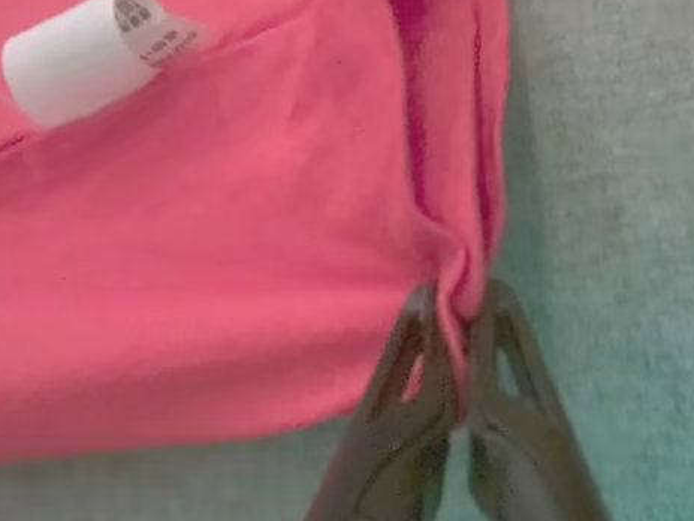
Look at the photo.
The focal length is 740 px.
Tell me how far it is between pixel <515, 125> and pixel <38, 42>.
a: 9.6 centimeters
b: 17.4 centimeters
a
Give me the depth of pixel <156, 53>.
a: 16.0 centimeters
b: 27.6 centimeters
a
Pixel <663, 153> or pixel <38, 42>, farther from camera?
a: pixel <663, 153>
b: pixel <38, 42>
b
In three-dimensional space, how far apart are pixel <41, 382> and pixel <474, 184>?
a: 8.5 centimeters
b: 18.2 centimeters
a
